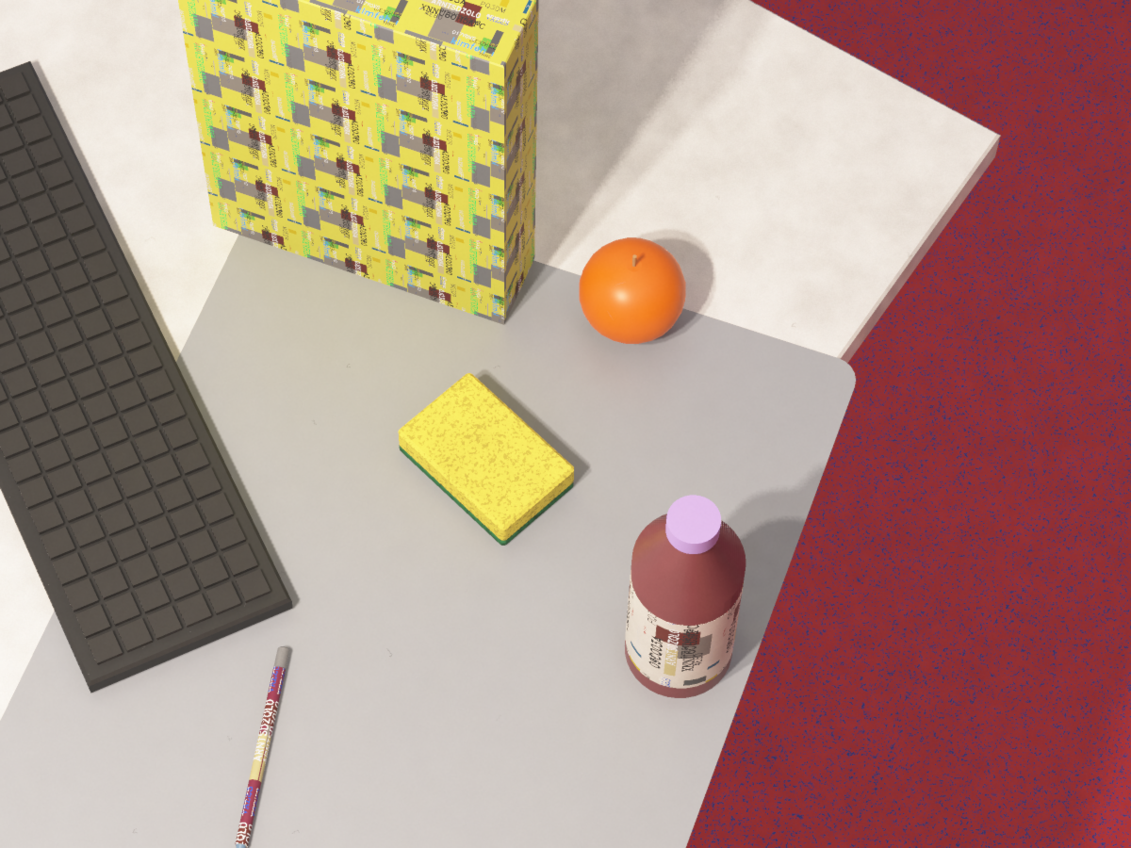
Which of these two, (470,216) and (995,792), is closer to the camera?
(470,216)

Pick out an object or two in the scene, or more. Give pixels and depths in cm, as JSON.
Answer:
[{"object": "keyboard", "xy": [106, 428], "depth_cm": 189.6}, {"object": "bottle", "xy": [684, 599], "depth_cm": 172.5}]

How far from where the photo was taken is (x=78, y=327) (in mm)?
1933

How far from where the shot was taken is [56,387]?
1.91 m

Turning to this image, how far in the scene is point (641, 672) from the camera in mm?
1826

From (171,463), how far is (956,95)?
4.578 feet

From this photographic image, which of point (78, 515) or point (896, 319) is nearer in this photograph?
point (78, 515)

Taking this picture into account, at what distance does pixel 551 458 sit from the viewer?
1.88 meters

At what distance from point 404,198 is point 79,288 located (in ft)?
0.75

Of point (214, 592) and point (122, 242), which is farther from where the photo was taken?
point (122, 242)

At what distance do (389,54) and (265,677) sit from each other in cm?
38.1

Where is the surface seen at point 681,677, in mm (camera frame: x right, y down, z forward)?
(68, 149, 1809)

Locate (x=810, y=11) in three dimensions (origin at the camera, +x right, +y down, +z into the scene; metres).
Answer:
(0.248, -0.417, 3.126)

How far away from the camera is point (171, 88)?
203.8cm

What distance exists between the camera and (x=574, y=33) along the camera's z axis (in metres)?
2.06

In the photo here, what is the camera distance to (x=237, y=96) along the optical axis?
6.034 feet

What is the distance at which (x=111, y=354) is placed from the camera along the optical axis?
192.1cm

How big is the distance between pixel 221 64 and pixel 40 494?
0.936ft
